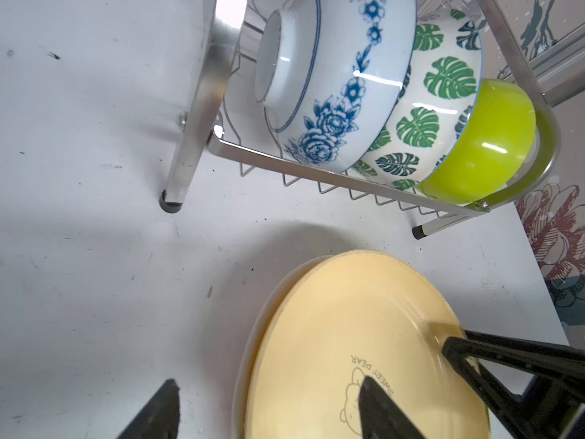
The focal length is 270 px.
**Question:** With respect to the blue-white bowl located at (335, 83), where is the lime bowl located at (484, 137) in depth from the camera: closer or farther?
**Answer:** farther

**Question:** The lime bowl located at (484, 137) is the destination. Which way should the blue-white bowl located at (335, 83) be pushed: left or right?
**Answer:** right

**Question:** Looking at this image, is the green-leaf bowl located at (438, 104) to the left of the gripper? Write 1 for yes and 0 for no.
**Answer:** 0

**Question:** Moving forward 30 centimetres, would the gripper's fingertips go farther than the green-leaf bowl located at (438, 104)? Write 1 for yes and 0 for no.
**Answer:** 1

